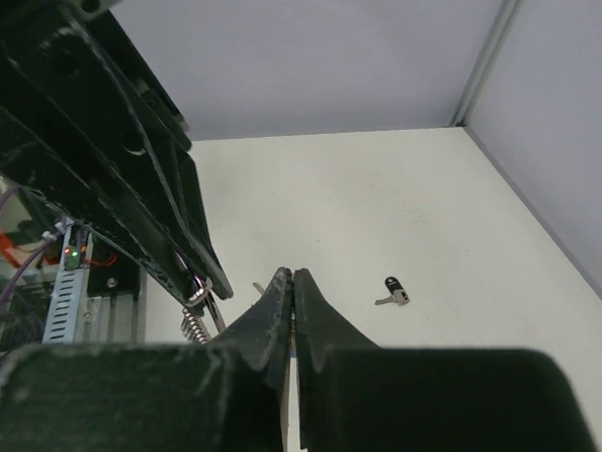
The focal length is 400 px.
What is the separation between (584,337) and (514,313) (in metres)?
0.102

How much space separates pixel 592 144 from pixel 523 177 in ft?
0.508

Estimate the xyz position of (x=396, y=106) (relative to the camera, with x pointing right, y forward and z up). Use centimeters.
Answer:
(22.2, 92.0, 27.7)

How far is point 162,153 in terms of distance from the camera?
0.578ft

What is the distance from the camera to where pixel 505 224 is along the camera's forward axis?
72.8cm

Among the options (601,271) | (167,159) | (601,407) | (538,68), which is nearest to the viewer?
(167,159)

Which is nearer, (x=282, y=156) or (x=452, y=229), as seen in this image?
(x=452, y=229)

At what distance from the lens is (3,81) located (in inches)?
4.71

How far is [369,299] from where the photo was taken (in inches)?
23.29

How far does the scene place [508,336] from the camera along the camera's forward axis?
57.1 cm

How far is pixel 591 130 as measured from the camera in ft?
2.151

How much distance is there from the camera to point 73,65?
0.121 metres

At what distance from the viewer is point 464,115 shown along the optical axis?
3.139 feet

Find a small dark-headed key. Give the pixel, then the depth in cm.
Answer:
(393, 291), 60.1 cm

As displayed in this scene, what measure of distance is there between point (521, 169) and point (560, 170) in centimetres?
8.9

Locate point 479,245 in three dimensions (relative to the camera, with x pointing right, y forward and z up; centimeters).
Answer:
(31.1, 68.7, -3.5)

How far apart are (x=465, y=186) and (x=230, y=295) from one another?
2.347 ft

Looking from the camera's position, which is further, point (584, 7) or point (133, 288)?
point (584, 7)
